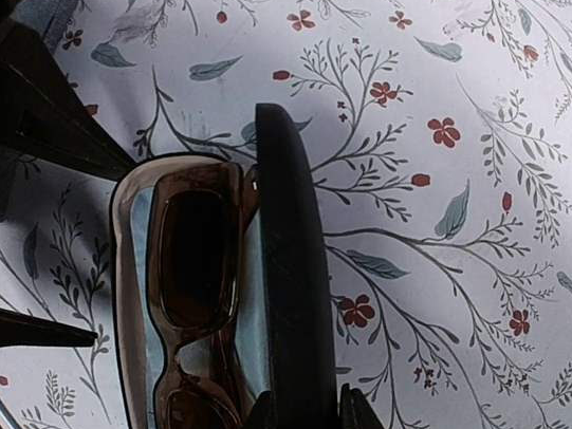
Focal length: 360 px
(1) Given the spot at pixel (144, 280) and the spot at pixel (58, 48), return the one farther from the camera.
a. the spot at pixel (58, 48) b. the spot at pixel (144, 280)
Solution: a.
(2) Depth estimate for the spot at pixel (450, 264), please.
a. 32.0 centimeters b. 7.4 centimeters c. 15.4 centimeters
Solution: c.
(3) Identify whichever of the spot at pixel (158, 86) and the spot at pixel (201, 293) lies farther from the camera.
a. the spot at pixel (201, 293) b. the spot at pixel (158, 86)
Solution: b.
